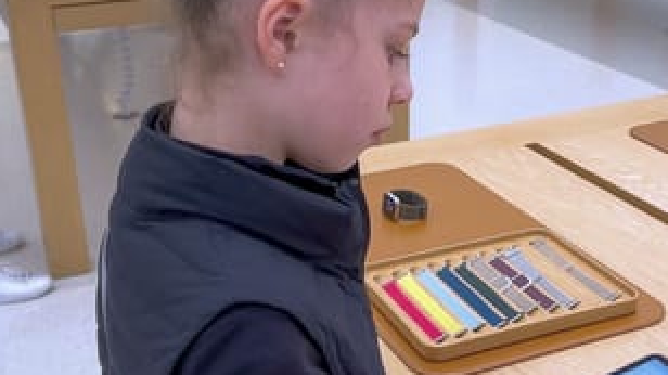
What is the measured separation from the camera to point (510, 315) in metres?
1.05

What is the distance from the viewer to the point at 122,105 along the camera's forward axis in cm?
380

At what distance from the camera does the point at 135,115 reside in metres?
3.75

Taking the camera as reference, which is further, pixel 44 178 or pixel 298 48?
pixel 44 178

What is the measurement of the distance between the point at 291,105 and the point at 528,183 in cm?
75

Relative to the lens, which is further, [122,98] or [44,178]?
[122,98]

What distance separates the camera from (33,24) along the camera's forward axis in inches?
93.8

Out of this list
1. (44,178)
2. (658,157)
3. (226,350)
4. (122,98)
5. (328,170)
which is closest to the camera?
(226,350)

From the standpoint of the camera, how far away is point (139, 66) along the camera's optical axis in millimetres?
4329

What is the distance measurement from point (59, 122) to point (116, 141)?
40.3 inches

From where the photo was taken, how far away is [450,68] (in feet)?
13.8

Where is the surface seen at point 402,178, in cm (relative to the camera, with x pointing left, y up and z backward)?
(-9, 1, -141)

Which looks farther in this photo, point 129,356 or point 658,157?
point 658,157

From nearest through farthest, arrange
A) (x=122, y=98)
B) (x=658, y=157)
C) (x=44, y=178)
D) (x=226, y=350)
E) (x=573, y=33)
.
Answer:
(x=226, y=350) → (x=658, y=157) → (x=44, y=178) → (x=122, y=98) → (x=573, y=33)

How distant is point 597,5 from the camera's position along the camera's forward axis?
5214 millimetres

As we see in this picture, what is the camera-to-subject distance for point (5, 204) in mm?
3059

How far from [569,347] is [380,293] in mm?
204

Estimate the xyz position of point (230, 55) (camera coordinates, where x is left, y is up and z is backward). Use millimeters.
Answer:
(68, 87, -703)

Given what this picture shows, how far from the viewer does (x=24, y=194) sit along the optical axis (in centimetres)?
312

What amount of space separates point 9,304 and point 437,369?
67.5 inches

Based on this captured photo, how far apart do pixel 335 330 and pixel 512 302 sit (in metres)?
0.44

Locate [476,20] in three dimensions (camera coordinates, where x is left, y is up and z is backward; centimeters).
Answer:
(-67, 78, -495)

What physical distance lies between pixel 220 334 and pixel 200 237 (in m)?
0.07
